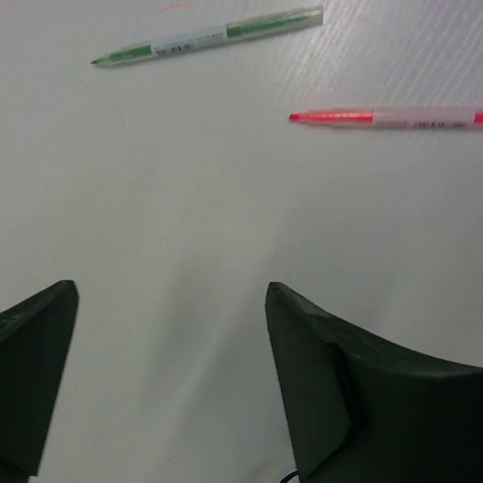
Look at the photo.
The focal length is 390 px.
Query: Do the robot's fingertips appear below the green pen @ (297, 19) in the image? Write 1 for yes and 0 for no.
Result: 1
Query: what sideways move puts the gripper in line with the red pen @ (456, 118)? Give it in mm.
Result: right 150 mm
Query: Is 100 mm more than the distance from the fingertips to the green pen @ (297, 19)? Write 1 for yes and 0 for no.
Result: 0
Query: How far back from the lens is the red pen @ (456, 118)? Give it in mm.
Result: 206 mm
